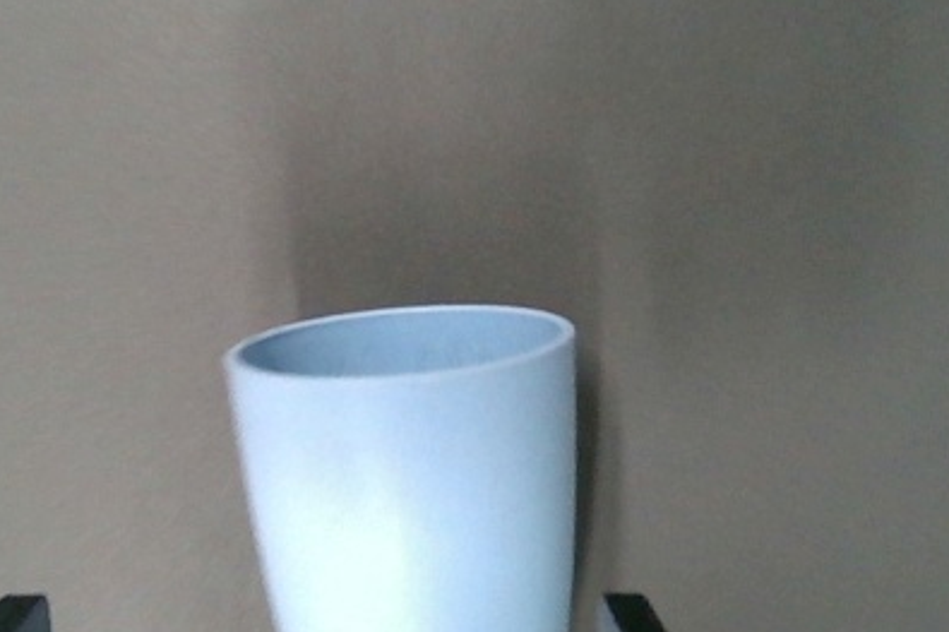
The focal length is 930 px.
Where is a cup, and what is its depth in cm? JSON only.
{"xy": [402, 433], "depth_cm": 18.2}
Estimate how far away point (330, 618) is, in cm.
19.6
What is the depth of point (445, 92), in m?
0.253
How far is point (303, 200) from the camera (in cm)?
25.6
